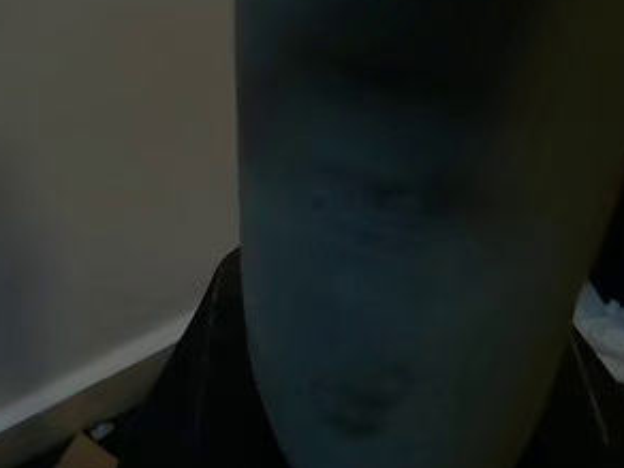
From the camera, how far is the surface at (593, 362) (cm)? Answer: 8 cm
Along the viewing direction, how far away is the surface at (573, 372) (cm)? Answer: 8 cm
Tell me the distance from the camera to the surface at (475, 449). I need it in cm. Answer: 6 cm
